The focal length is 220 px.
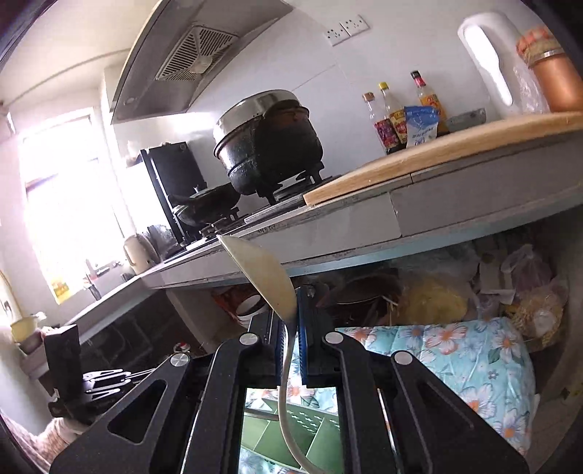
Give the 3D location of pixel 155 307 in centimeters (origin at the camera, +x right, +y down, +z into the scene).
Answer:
(-91.0, 45.7, 128.4)

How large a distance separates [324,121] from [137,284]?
1142 millimetres

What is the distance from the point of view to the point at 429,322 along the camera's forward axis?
1.448ft

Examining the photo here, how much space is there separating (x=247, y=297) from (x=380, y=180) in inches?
33.74

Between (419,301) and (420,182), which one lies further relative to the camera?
(419,301)

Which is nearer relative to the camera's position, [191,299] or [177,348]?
[191,299]

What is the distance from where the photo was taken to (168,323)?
4.341ft

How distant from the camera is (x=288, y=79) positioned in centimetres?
74.9

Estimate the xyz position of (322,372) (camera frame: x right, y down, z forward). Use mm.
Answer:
(11, 44, 65)

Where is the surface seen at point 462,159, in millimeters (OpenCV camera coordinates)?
(182, -84, 170)

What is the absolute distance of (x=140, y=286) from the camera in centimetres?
94.5

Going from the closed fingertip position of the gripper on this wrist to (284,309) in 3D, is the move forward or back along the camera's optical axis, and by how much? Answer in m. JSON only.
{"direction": "back", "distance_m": 0.037}

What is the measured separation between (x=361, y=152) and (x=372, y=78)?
290 mm

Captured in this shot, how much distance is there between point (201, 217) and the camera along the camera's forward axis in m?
0.793

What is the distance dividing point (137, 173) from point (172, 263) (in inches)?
35.71

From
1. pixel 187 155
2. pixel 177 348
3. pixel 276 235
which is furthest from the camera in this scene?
pixel 187 155

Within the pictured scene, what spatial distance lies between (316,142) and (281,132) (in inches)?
4.02

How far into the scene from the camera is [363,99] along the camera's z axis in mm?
646

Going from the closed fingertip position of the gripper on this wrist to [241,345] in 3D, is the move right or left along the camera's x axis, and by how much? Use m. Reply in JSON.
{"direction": "left", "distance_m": 0.019}

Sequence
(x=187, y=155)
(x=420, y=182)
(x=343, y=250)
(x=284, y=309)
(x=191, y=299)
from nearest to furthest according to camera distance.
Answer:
(x=284, y=309) < (x=420, y=182) < (x=343, y=250) < (x=191, y=299) < (x=187, y=155)

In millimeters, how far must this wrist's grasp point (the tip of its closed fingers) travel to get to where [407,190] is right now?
183

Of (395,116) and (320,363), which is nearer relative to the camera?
(320,363)

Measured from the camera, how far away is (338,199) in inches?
10.86

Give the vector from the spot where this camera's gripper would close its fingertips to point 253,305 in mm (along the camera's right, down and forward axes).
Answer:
(-141, 220, 724)

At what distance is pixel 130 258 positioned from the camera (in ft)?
4.172

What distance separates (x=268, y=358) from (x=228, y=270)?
15.92 inches

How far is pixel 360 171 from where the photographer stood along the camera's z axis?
269 millimetres
